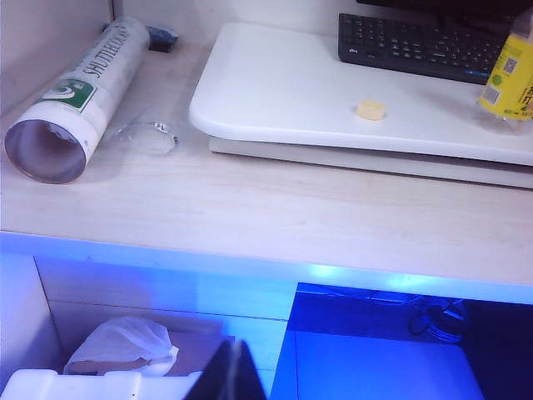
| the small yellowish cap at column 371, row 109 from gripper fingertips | 41.9cm. |
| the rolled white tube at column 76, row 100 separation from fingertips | 36.5cm. |
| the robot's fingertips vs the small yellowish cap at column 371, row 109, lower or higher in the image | Lower. |
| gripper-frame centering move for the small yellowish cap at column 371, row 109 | Right by 12.6cm, down by 4.8cm. |
